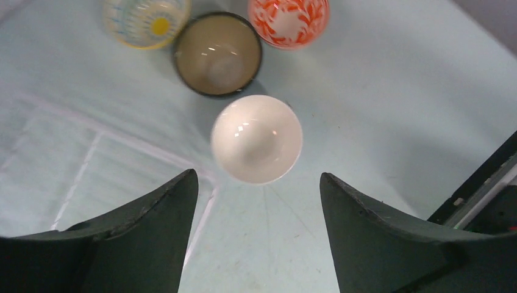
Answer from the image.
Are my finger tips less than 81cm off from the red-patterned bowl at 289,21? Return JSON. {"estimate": true}
